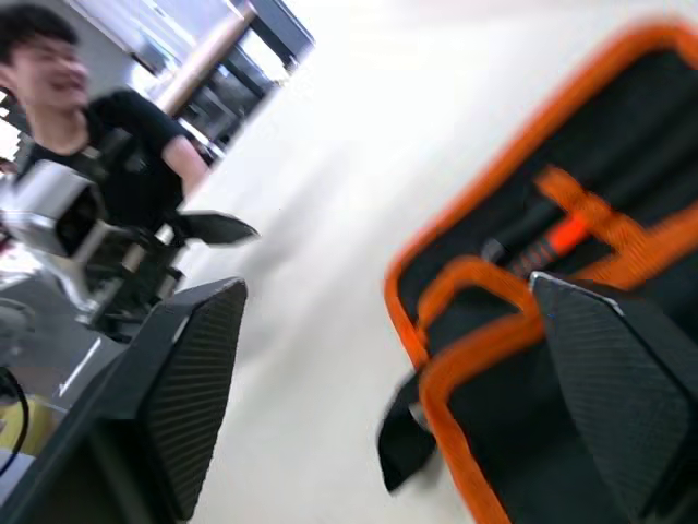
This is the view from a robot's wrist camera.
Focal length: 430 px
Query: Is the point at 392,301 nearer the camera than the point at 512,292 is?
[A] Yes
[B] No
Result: B
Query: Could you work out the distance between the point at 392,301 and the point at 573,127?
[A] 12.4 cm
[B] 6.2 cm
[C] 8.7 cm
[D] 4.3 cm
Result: A
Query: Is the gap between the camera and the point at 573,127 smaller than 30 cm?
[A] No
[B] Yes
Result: B
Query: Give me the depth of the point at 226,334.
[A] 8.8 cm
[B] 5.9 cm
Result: A
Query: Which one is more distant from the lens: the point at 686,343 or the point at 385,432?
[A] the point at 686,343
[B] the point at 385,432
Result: B
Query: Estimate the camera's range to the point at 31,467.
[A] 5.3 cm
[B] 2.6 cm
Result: A
